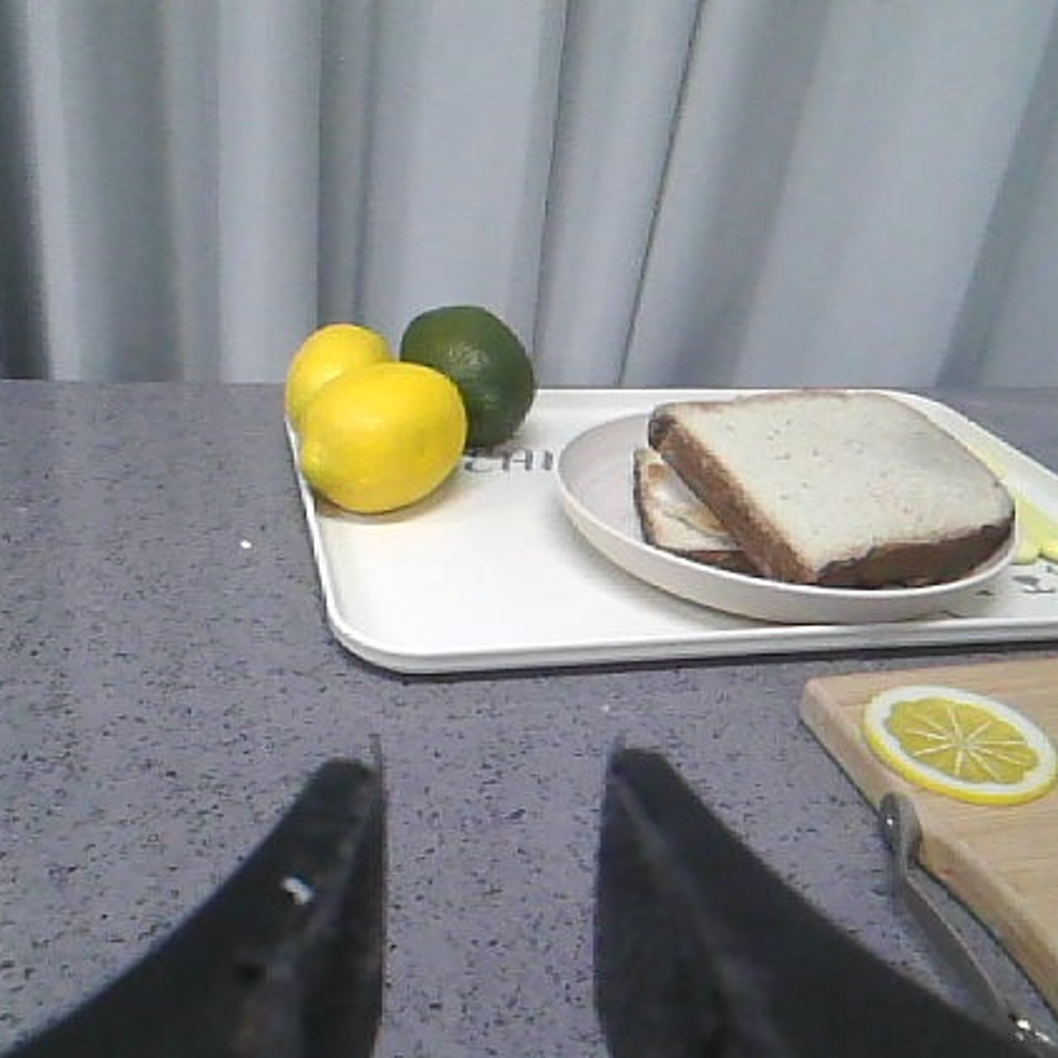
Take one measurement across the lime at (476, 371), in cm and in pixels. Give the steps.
Real size ≈ 7.2 cm
Edge pixels: (429, 310), (518, 425)
Size in pixels = √((518 - 429)² + (425 - 310)²) = 145 px
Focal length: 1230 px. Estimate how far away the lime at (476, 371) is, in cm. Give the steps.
Depth = focal length × real size / size in pixels = 1230 × 7.2 / 145 = 61.1 cm
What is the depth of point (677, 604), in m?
0.492
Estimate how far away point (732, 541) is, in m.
0.494
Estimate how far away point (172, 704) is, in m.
0.407
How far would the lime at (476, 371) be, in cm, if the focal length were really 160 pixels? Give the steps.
Depth = focal length × real size / size in pixels = 160 × 7.2 / 145 = 7.9 cm
